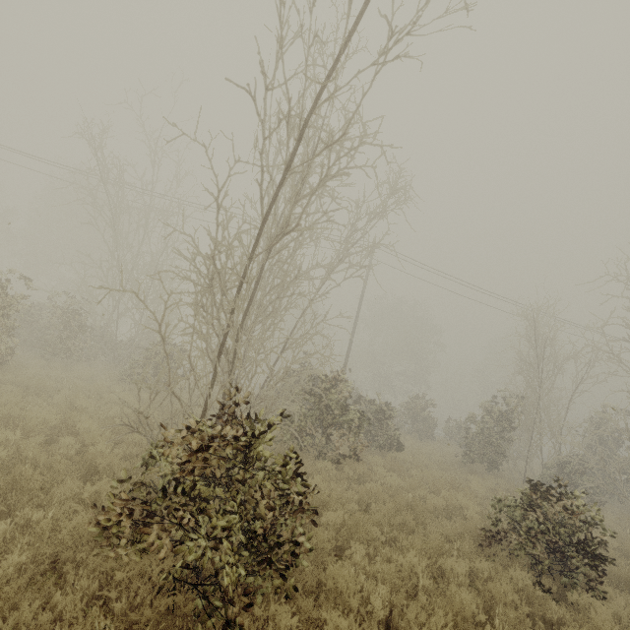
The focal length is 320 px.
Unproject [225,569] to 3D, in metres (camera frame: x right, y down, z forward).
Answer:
(-0.88, 2.51, 3.10)

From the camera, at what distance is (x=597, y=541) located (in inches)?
241

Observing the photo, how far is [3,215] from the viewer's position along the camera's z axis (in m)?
32.6

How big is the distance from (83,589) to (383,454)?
12.6m

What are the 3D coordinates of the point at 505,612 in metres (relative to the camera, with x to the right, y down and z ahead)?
(2.96, 4.63, 4.90)

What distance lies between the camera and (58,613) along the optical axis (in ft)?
10.8

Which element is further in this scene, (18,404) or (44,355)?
(44,355)

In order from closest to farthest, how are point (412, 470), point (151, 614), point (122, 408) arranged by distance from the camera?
point (151, 614)
point (122, 408)
point (412, 470)

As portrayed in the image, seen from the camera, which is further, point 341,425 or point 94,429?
point 341,425

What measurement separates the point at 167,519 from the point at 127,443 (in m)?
5.62

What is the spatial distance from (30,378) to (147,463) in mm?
9462

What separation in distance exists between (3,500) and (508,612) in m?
7.82

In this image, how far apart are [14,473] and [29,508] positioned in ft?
2.58

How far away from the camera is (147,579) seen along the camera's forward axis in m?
3.71

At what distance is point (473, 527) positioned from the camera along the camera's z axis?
293 inches

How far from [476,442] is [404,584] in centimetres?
1227

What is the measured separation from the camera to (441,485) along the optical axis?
35.3 feet

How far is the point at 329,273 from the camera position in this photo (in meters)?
11.8

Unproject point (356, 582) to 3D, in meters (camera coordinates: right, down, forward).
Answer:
(0.64, 4.08, 4.81)

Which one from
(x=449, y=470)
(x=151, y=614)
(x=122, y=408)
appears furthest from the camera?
(x=449, y=470)

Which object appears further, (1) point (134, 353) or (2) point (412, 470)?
(1) point (134, 353)
